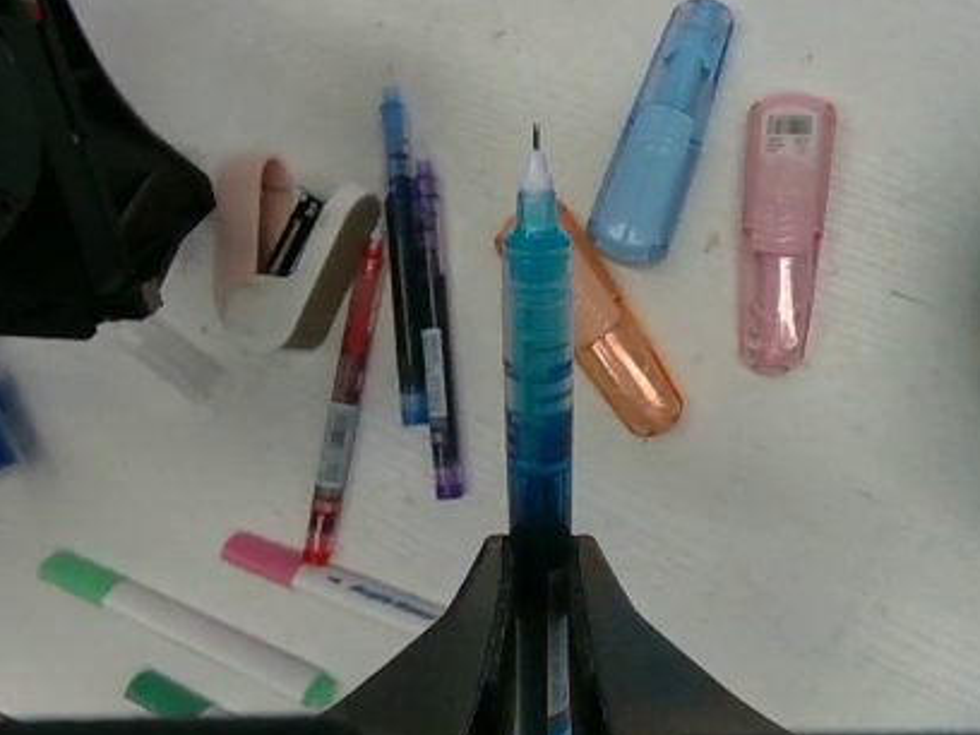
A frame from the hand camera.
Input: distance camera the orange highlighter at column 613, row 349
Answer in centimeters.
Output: 30.3 centimetres or so.
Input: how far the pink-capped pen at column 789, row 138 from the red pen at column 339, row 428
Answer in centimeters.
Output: Approximately 17.7 centimetres.
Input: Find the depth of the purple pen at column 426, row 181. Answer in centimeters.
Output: About 32.2 centimetres from the camera.
